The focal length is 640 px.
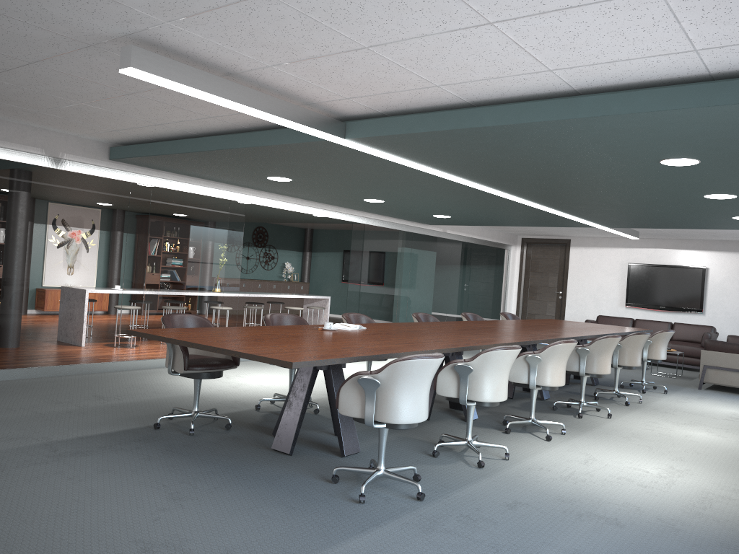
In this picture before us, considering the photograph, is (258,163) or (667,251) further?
(667,251)

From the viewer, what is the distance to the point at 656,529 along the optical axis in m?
3.14

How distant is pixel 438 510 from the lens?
3.18m

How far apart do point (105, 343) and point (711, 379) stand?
720 cm

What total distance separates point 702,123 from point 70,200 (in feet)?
16.9

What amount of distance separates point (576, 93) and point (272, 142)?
2.22 m

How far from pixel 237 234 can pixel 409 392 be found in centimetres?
472

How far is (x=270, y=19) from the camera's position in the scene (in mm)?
2725

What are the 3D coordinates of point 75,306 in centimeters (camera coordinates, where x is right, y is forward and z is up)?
(-274, 597, -27)

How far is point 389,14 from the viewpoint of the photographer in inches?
101

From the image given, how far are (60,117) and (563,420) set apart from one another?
486cm

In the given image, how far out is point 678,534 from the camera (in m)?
3.09

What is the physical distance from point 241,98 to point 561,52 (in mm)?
1717

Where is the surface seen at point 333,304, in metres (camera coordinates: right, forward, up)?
(-0.91, 16.32, -0.69)

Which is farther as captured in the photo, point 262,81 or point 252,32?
point 262,81

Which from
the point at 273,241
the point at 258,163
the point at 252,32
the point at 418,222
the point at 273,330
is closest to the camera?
the point at 252,32

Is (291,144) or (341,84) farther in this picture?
(291,144)

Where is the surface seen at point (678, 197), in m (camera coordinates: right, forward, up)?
(2.73, 5.67, 0.71)

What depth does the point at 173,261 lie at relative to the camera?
6.79m

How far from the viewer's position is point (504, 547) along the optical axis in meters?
2.79

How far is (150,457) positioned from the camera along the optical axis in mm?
3671

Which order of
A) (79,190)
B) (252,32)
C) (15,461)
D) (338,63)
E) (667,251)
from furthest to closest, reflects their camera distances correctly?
(667,251) → (79,190) → (15,461) → (338,63) → (252,32)

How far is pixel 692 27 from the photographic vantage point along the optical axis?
8.15 feet
